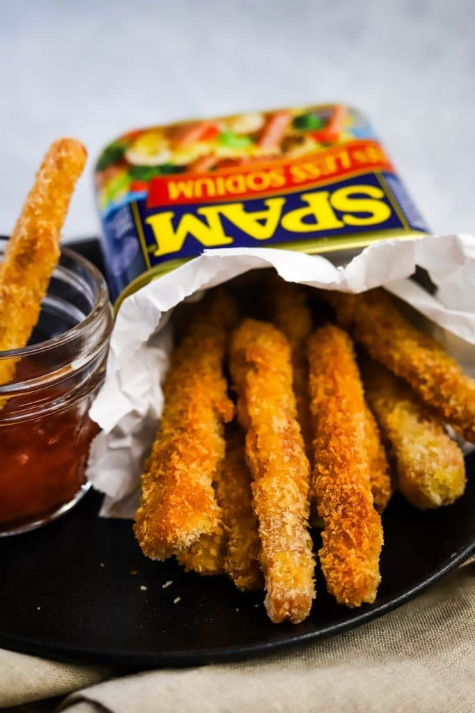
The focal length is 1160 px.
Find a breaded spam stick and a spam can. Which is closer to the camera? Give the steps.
Breaded spam stick: pixel (275, 467), depth ≈ 31.0 cm
Spam can: pixel (245, 189), depth ≈ 37.3 cm
Compare the depths: 31.0 < 37.3
Closer to the camera: breaded spam stick
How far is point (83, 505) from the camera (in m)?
0.34
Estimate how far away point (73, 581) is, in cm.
31.9
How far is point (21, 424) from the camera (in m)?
0.32
